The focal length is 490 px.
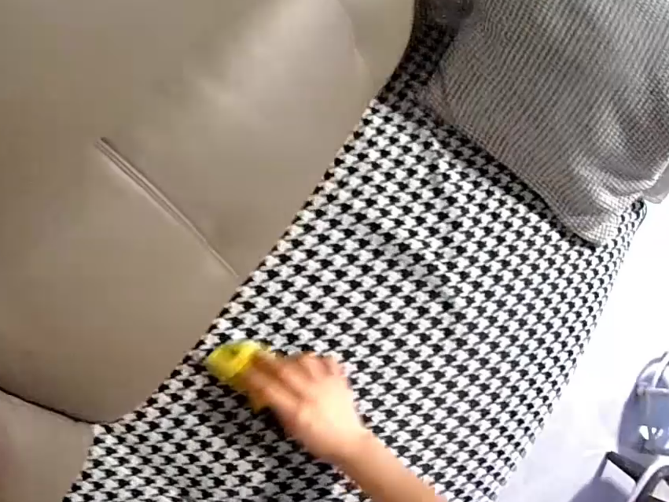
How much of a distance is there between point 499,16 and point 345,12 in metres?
0.22

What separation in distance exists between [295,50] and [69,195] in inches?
10.30

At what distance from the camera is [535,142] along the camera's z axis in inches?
24.06

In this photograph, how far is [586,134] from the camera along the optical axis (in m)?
0.56

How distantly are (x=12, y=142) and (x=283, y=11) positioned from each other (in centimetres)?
28.5

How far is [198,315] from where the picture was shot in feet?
1.69

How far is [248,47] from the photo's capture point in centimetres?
42.2

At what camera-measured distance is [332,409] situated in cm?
50.6

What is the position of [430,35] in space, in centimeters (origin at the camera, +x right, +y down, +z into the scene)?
(17.5, -33.6, 72.1)

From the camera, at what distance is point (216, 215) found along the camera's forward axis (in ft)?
1.50

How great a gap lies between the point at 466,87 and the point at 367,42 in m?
0.16

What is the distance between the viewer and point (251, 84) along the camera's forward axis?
0.43 m

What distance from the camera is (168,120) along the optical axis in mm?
392

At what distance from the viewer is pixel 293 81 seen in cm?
47.0

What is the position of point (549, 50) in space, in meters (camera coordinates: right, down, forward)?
(0.292, -0.242, 0.536)

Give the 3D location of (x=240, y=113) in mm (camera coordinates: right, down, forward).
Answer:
(-83, -128, 434)
